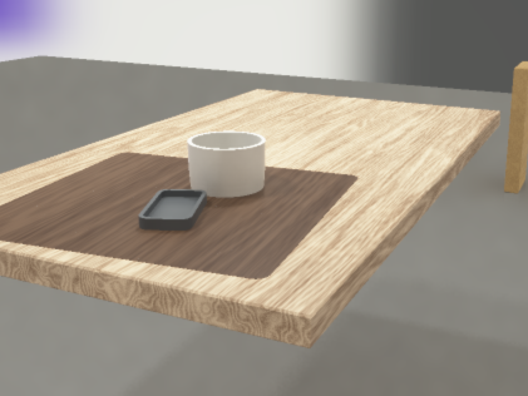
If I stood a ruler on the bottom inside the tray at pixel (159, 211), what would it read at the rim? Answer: 0.8 centimeters
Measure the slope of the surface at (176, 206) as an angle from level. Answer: 0°
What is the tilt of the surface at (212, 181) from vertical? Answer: 3°
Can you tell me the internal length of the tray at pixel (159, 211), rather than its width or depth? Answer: 9.1 centimeters
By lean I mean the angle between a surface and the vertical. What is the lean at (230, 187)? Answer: 4°
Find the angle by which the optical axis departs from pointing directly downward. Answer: 71°
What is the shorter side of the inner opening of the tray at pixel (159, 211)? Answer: 4.8 centimeters
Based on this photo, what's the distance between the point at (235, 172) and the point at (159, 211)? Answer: 10.3 centimeters
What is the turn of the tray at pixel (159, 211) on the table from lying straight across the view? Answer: 83°
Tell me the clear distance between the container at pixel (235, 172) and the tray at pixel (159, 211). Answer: 1.5 centimeters
